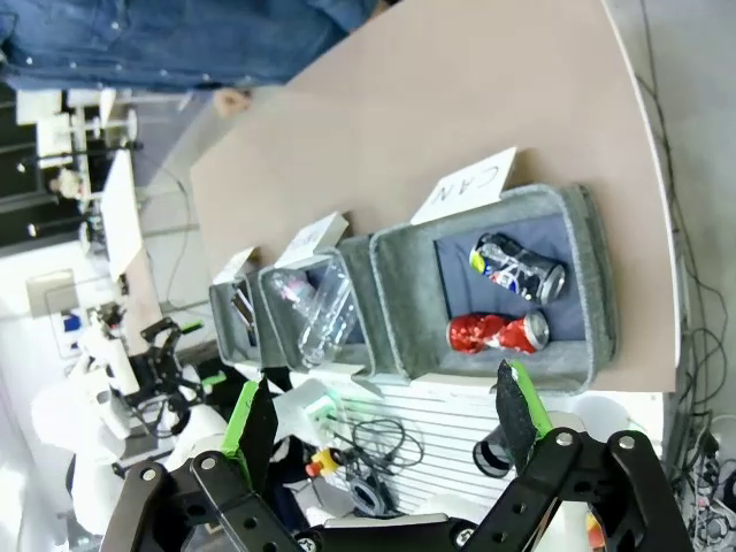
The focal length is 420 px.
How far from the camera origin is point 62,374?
14.797ft

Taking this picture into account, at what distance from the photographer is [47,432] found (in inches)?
20.12

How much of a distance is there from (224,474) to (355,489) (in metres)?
1.163

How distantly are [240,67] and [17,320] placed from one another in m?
5.820

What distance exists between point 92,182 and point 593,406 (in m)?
5.878

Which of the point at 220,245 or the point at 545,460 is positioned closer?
the point at 545,460

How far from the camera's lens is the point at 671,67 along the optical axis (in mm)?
875

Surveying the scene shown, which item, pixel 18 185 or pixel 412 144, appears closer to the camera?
pixel 412 144

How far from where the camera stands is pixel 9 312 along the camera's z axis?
4181mm

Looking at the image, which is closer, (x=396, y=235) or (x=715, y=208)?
(x=396, y=235)

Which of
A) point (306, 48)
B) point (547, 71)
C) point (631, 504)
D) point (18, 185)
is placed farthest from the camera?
point (18, 185)

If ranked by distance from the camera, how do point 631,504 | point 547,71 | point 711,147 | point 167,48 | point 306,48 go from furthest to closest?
point 711,147
point 306,48
point 167,48
point 547,71
point 631,504

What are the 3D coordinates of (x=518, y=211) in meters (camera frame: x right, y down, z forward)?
(0.185, -0.091, 0.491)

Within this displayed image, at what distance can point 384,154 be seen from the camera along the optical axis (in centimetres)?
64.9

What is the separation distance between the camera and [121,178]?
200.3 centimetres

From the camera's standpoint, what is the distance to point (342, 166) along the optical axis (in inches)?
28.61

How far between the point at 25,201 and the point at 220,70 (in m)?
6.096

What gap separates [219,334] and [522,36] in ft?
3.265

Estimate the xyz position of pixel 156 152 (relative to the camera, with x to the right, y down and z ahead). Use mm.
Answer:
(-2326, -1452, 4041)

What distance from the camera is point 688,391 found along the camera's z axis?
922mm

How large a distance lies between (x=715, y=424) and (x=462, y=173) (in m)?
1.232

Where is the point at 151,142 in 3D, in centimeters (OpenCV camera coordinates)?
(-246.3, -161.4, 411.4)

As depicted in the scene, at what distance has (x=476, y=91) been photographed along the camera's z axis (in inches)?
19.91
